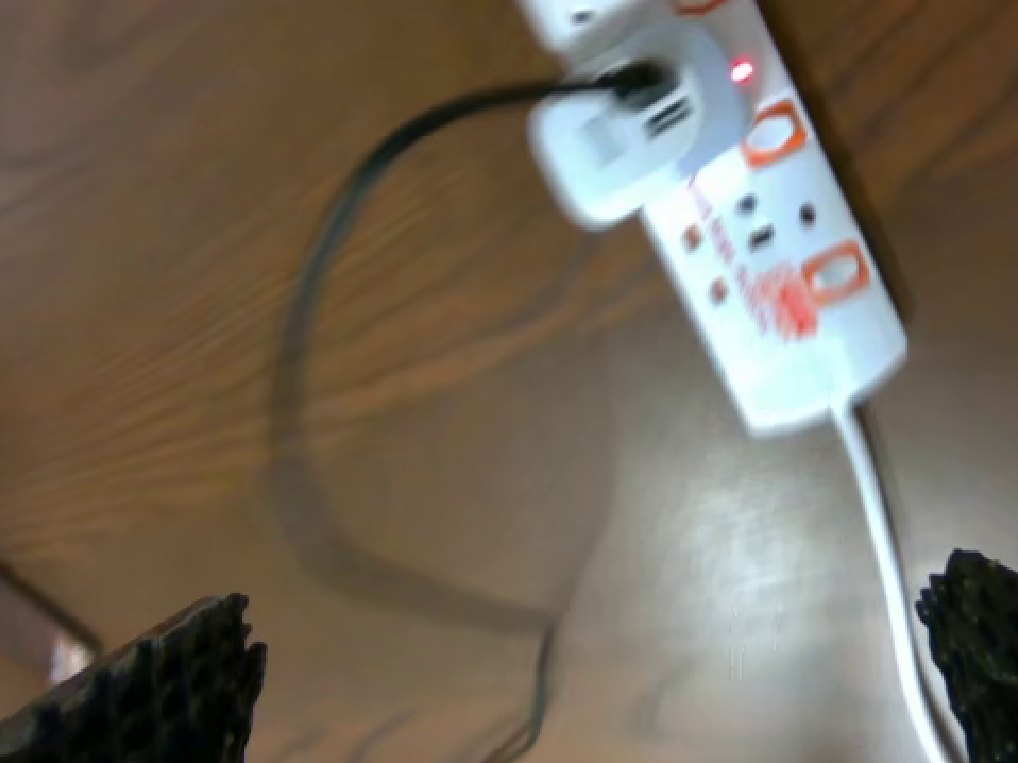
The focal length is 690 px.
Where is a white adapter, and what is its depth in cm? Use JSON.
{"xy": [619, 149], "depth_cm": 22.6}
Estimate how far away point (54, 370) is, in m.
0.45
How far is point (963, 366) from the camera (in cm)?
26.3
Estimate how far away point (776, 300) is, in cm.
25.5
